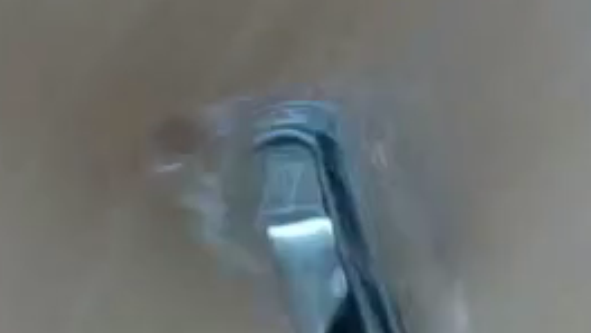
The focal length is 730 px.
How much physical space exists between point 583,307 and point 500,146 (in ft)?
0.12

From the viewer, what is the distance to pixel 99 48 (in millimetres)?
96

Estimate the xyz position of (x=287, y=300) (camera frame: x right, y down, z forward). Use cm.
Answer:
(-0.1, 2.1, 11.4)

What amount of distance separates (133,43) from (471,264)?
6.2 cm

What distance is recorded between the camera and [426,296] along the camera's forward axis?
119 mm

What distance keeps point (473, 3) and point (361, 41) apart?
1.6cm

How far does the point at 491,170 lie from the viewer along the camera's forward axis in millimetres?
110

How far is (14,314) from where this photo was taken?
0.363ft

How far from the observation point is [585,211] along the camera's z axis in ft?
0.38

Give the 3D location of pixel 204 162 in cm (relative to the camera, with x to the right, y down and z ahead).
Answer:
(-1.2, 0.0, 10.4)

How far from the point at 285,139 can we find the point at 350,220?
0.02 metres

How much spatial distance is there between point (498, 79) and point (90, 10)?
0.06 m

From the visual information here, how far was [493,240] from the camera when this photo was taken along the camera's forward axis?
0.380ft

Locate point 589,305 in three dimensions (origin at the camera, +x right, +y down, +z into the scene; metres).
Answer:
(0.053, 0.025, 0.124)

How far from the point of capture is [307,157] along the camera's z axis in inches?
4.13

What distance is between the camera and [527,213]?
0.11m

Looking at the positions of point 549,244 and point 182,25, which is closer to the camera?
point 182,25

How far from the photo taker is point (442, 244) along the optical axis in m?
0.12

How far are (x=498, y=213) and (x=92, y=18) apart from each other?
0.07 m
